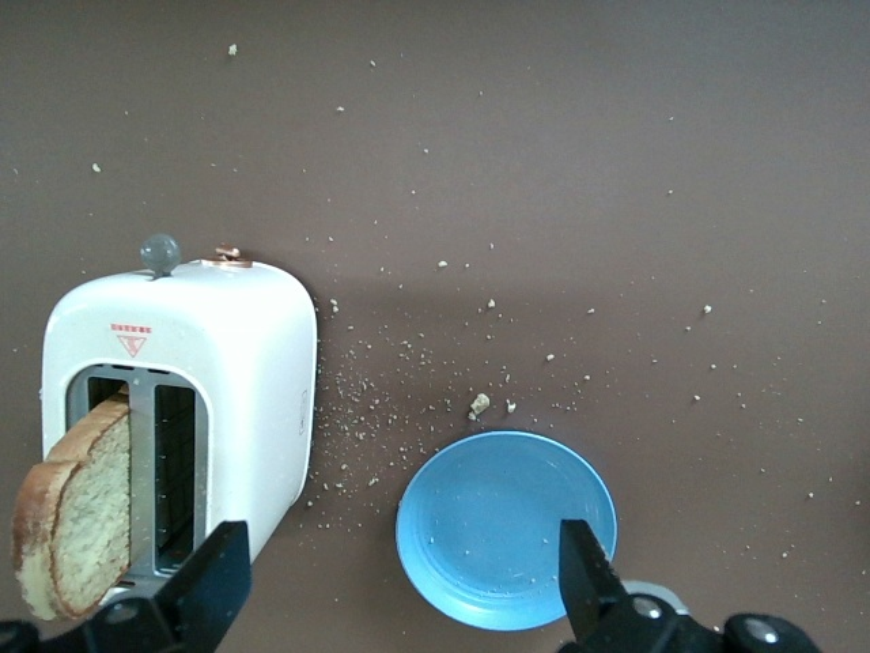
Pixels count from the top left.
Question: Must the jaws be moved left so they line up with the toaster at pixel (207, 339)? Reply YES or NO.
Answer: YES

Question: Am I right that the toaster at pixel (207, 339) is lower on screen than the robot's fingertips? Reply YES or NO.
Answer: NO

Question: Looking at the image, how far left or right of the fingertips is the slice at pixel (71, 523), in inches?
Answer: 7.2 inches left

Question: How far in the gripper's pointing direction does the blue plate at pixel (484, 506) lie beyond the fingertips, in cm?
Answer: 31.2 centimetres

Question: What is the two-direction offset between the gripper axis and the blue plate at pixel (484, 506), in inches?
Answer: 2.0 inches right; 5.0 inches down

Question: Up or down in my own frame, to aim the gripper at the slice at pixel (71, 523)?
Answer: down

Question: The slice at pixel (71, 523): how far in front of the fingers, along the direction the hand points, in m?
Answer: 0.104 metres

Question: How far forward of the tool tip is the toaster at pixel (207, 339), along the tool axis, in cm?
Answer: 14.3 centimetres

